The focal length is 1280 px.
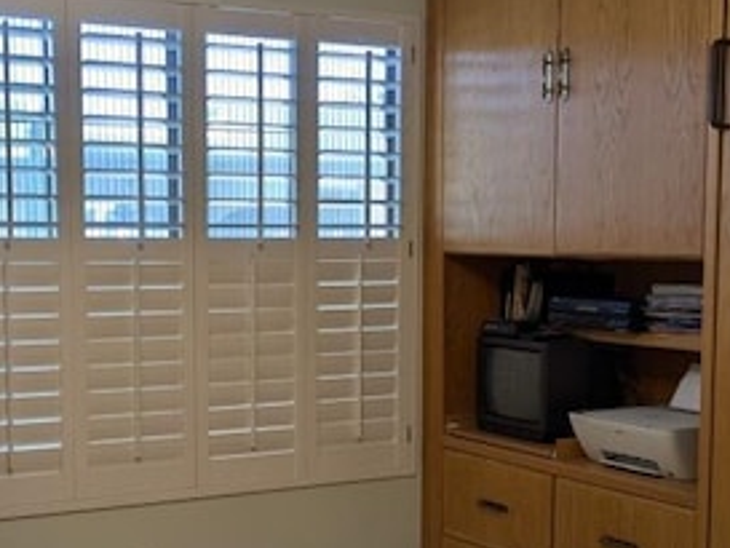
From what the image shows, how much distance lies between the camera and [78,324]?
369 cm

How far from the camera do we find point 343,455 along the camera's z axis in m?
4.20

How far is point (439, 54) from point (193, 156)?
0.95 metres

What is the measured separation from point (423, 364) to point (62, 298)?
1297mm

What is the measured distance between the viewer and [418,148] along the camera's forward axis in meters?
4.31

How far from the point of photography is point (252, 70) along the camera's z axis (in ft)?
13.0

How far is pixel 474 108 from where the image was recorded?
4.13m

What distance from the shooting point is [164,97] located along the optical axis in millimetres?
3793

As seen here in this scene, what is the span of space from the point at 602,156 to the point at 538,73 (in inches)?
14.9

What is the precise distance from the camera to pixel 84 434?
12.2ft

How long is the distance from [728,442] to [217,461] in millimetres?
1562

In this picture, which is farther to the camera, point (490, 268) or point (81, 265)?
point (490, 268)

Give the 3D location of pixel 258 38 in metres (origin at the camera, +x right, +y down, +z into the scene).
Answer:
(-0.33, -0.72, 3.97)

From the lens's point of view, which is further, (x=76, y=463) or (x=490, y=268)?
(x=490, y=268)

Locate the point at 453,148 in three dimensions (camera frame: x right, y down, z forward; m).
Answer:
(0.29, -0.41, 4.21)

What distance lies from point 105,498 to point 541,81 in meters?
1.81

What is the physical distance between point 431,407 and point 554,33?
4.28ft

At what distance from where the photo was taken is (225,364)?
396 centimetres

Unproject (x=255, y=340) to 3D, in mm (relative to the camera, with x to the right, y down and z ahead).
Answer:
(-347, 212, 4004)

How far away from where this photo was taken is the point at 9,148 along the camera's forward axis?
3554 mm
